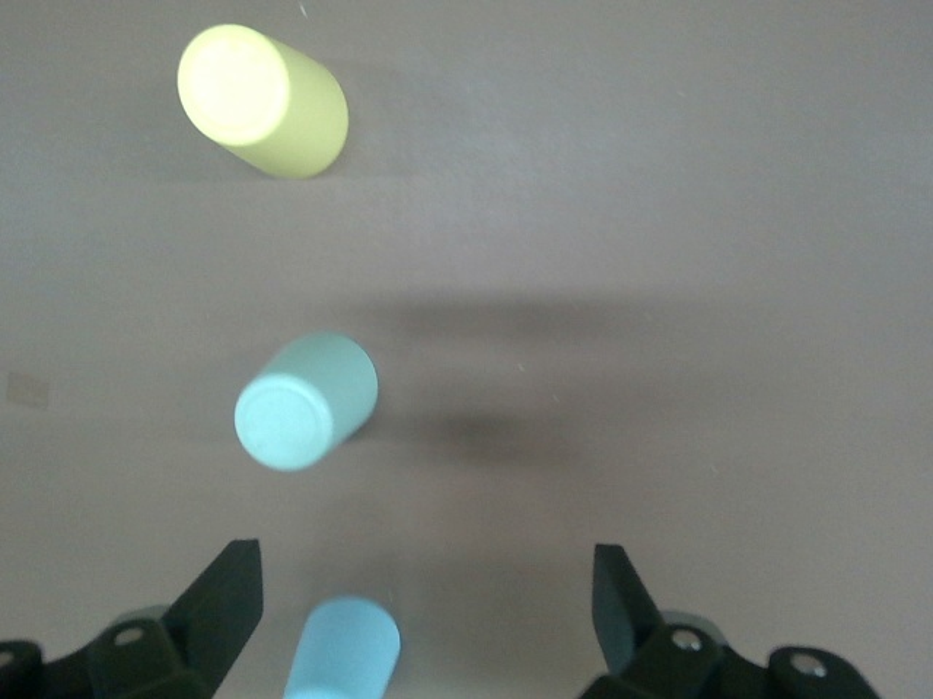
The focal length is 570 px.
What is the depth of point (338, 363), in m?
0.35
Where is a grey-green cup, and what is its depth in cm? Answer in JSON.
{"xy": [303, 401], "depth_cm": 29.9}
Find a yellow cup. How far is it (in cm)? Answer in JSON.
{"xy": [263, 102], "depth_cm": 27.6}
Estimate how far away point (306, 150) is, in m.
0.32
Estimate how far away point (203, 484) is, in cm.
41.2
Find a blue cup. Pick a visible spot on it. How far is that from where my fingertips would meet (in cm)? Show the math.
Where the fingertips would meet: at (433, 556), depth ≈ 16.4 cm
Blue cup: at (343, 651), depth ≈ 38.8 cm
Forward = object depth - fingertip depth = 38.8 - 16.4 = 22.4 cm
Right of the fingertips ≈ -7.7 cm
Down from the fingertips ≈ 14.8 cm
Total distance = √(forward² + right² + down²) = √(22.4² + (-7.7)² + 14.8²) = 27.9 cm
